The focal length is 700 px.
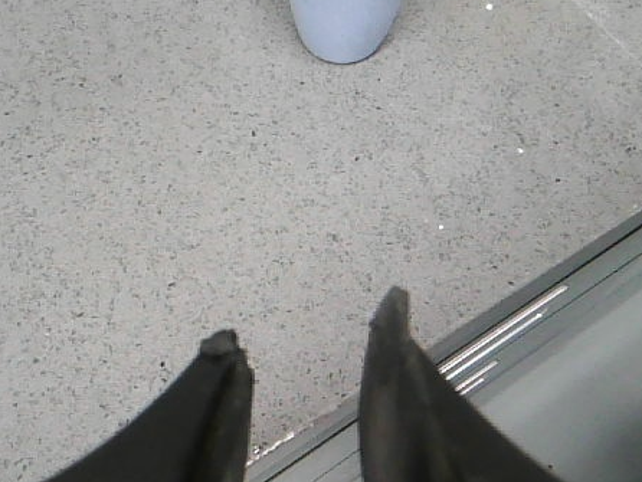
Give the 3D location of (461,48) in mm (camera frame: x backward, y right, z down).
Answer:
(-445, 89, -122)

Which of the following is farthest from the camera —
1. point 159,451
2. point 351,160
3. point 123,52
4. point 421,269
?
point 123,52

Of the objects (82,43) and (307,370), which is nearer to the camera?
(307,370)

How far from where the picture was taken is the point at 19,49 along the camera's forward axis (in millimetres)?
432

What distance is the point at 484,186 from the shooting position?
1.314 ft

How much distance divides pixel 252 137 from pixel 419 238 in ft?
0.372

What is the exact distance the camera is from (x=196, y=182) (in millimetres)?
395

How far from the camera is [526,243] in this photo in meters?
0.385

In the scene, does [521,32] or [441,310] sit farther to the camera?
[521,32]

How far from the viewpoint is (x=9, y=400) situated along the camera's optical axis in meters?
0.337

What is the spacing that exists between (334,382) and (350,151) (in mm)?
135

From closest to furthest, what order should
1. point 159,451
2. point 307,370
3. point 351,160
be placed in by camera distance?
point 159,451
point 307,370
point 351,160

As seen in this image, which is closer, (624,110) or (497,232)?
(497,232)

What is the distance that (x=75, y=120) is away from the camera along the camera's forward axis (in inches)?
16.16

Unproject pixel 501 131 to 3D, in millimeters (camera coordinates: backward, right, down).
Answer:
(-417, 107, -65)

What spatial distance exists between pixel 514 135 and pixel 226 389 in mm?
351

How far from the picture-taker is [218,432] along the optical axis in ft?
0.300

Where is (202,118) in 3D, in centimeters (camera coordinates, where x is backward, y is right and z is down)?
(-41.4, -7.0, -7.2)

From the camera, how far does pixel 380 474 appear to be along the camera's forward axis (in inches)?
4.27

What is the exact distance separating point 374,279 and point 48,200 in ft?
0.600

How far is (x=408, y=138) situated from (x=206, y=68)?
5.16 inches

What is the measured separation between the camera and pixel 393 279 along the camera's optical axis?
0.373 metres

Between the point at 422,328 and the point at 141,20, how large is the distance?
26.2cm
